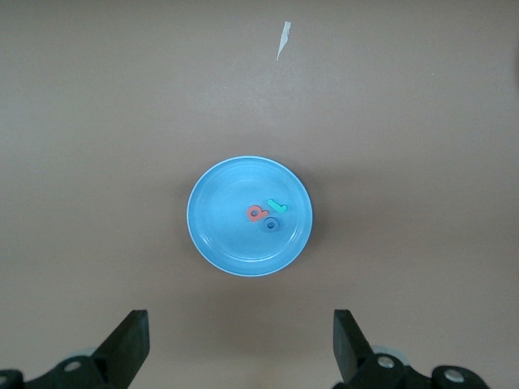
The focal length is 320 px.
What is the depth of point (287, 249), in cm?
51.4
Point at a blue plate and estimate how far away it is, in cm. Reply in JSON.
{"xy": [249, 207], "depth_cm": 51.1}
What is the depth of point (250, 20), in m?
0.458
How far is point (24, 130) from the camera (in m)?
0.502
